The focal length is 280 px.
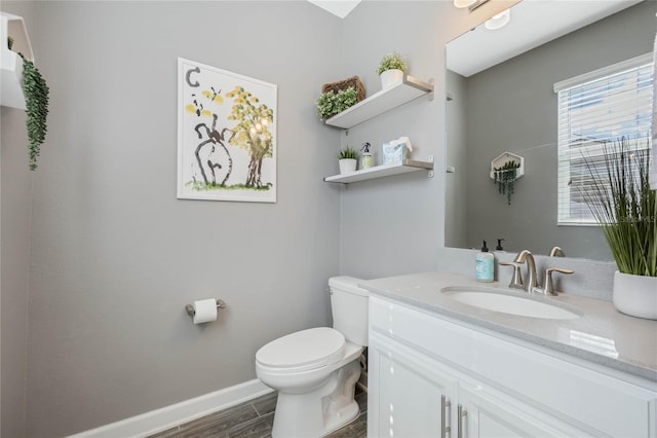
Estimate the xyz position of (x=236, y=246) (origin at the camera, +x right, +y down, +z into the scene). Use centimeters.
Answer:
(-59, 17, 182)

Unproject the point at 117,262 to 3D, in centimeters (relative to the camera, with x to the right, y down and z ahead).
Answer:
(-110, 23, 148)

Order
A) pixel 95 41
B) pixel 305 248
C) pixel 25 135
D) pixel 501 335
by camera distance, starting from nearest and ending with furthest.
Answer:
pixel 501 335 < pixel 25 135 < pixel 95 41 < pixel 305 248

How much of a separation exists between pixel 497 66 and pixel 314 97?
1232 millimetres

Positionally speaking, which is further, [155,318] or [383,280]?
[155,318]

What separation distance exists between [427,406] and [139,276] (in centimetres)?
151

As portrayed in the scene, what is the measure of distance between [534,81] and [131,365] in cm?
239

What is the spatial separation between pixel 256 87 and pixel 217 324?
1533 millimetres

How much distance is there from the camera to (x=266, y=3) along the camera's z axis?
6.34 feet

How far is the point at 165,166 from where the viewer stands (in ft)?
5.26

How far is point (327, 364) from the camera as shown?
144cm

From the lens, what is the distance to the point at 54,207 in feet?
4.41

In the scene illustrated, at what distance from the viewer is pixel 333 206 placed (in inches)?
88.0

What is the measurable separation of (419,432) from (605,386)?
0.64 metres

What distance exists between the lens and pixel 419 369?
3.34ft

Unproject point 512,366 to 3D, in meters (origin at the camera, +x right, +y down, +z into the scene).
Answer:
(0.49, 0.39, 0.76)

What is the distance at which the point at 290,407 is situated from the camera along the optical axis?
1469 millimetres

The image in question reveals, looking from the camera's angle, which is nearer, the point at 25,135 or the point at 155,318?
the point at 25,135

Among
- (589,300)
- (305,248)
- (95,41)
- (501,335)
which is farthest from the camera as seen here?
(305,248)

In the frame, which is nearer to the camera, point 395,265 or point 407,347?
point 407,347

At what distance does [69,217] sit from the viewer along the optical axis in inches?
54.1

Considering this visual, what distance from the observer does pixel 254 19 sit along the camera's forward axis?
1.90 m

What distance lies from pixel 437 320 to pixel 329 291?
1300mm
